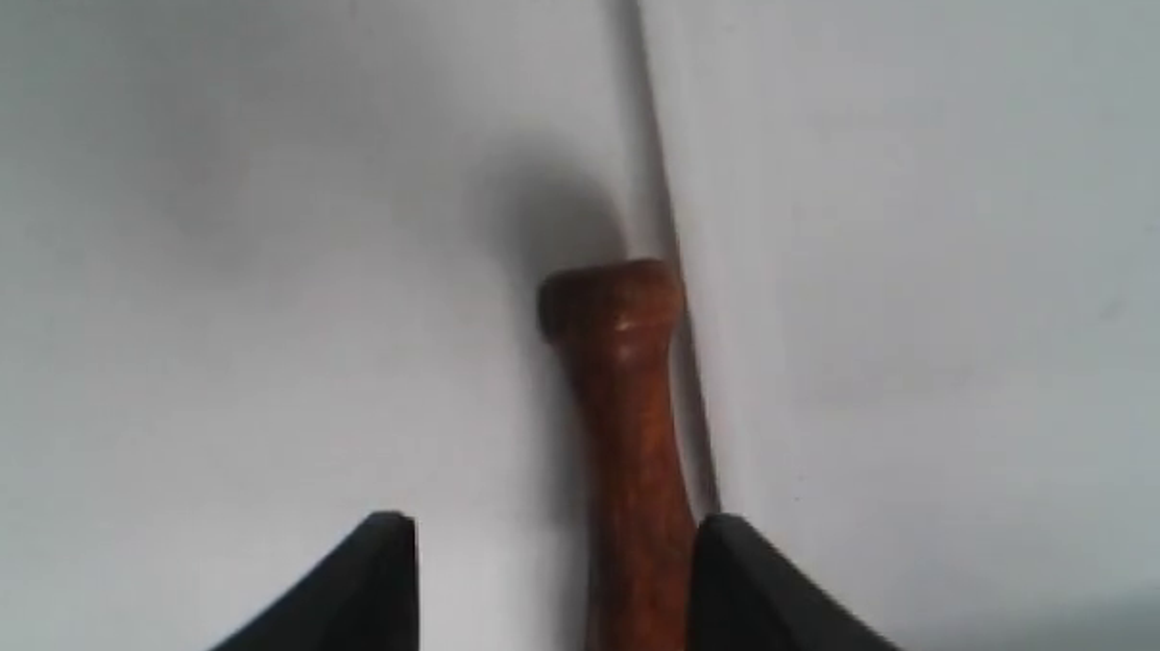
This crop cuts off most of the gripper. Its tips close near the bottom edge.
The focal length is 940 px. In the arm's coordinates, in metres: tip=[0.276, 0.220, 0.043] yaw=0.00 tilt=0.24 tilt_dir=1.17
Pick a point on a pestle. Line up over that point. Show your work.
Pestle: at (627, 523)
Spot straight below the gripper: (518, 500)
Gap right in the image ≈ 0.016 m
Gap up in the image ≈ 0.002 m
Image right, in the arm's axes = (cos(yaw), sin(yaw)) = (cos(0.00), sin(0.00)) = (1.000, 0.000)
Image up, in the arm's axes = (-sin(yaw), cos(yaw)) = (0.000, 1.000)
Move = gap right × image right + gap up × image up = 0.016 × (1.000, 0.000) + 0.002 × (0.000, 1.000) = (0.016, 0.002) m
New position = tip + move = (0.276, 0.220) + (0.016, 0.002) = (0.292, 0.222) m
Length of the move = √(0.016² + 0.002²) = 0.016 m
Already lined up (within 0.02 m)? 0.016 < 0.02, so yes
